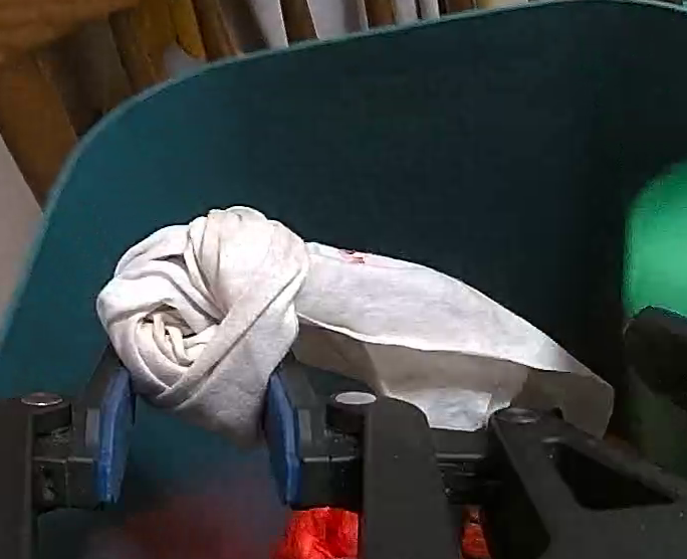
Prompt: How far are the point at (437,551) and the point at (339,492) from each other, in cm? Leave out the unit.
Response: 3.7

Prompt: At which pixel can you see a dark teal bin, and how far away, in cm?
Response: (406,137), 26.7 cm

Prompt: how far away is the point at (558,464) from the point at (541,537)
[cm] Leave out the unit.
Response: 1.9

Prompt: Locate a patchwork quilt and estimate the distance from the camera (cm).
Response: Patchwork quilt not found.

